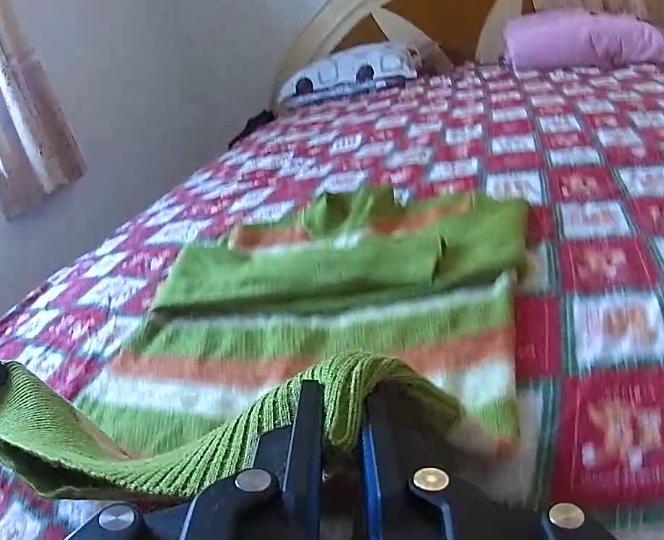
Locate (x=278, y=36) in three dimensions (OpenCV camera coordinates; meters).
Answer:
(-0.248, -1.095, 1.868)

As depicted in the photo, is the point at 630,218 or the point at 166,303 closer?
the point at 630,218

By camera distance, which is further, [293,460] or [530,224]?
[530,224]

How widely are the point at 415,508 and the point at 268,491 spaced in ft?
0.084

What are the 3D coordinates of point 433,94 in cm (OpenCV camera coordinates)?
(28.4, -49.3, 115.4)

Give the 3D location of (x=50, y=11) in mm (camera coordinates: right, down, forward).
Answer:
(-1200, -1109, 1374)

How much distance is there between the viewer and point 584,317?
0.284m

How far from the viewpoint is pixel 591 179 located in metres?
0.478

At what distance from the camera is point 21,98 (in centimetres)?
121.6

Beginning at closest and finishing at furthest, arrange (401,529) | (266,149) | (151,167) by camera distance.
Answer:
(401,529)
(266,149)
(151,167)

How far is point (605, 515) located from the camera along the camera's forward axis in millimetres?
164

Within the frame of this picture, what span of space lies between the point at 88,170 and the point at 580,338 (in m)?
1.841

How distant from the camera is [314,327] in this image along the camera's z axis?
1.256 feet

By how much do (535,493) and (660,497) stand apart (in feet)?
0.232

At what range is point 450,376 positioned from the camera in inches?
10.64

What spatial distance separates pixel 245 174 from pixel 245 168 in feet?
0.175

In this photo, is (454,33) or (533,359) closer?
(533,359)

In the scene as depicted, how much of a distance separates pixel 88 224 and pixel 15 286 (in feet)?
1.335

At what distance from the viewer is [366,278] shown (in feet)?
1.312

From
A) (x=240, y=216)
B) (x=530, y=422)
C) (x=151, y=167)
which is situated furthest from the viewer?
(x=151, y=167)

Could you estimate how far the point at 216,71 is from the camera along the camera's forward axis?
6.789 ft

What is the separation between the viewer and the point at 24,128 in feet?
4.113

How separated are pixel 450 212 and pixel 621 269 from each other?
21.5cm
